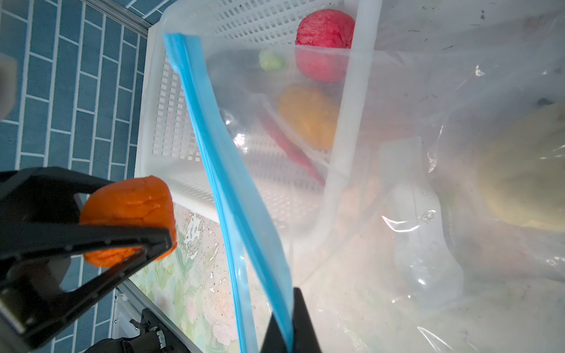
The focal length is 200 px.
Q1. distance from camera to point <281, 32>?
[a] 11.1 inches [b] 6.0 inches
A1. a

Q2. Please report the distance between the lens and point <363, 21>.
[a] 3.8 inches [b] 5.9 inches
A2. b

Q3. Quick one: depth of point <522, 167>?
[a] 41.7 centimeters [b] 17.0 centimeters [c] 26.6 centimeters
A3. b

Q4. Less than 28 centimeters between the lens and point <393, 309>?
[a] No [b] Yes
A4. b

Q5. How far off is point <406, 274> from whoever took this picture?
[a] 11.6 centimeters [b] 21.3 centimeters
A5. b

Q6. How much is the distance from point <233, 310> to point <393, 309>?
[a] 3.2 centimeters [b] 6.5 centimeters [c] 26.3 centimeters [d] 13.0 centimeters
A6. c

